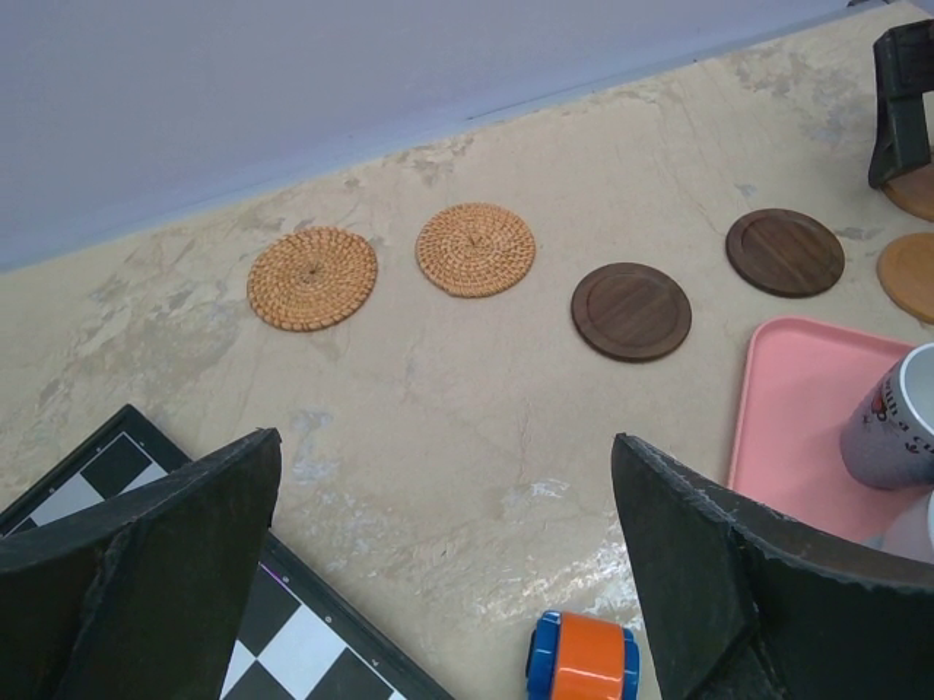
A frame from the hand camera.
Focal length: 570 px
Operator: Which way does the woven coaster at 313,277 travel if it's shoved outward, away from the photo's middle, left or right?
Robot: left
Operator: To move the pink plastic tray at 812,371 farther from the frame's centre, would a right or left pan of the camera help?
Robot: left
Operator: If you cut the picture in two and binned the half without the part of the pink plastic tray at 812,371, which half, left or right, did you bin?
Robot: left
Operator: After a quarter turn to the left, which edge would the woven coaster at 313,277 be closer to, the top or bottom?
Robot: bottom
